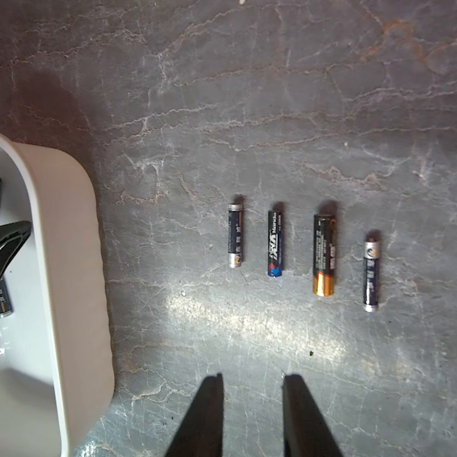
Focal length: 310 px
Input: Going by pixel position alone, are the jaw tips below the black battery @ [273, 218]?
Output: Yep.
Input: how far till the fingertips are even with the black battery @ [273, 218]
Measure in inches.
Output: Still 4.9 in.
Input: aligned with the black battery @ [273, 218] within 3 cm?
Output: Yep.
